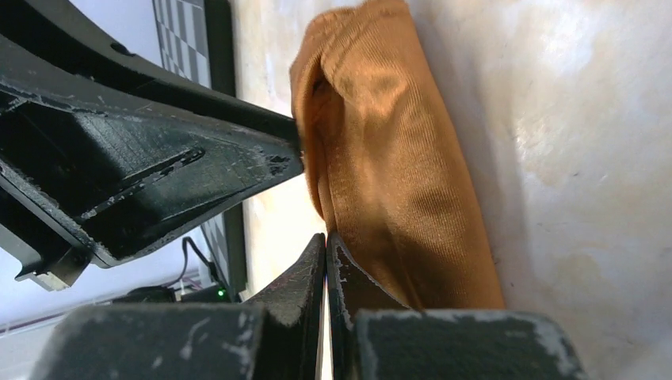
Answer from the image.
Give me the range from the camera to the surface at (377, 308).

Roughly 74mm.

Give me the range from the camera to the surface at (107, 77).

Roughly 126mm.

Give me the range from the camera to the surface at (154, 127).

Roughly 114mm.

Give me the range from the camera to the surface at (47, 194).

Roughly 111mm.

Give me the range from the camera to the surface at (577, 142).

Roughly 74mm.

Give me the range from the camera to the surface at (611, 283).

Roughly 74mm.

